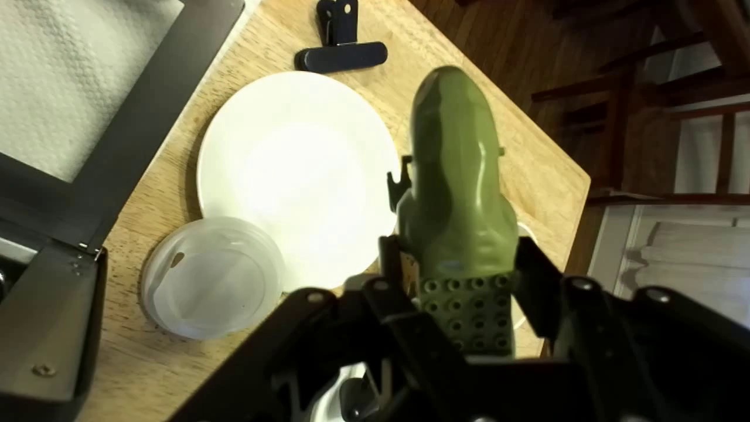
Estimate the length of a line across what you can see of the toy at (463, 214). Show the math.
Actual span ≈ 4.1 cm
Endpoints: (397, 227), (510, 205)
Span in pixels = √((510 - 397)² + (227 - 205)²) = 115 px
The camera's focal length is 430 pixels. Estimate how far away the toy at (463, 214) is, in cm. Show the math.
Depth = focal length · actual span / span in pixels = 430 · 4.1 / 115 = 15.3 cm
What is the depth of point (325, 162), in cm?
36.1
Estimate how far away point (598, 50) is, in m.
2.067
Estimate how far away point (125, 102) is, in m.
0.250
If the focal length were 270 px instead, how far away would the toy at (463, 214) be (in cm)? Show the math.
Depth = focal length · actual span / span in pixels = 270 · 4.1 / 115 = 9.6 cm
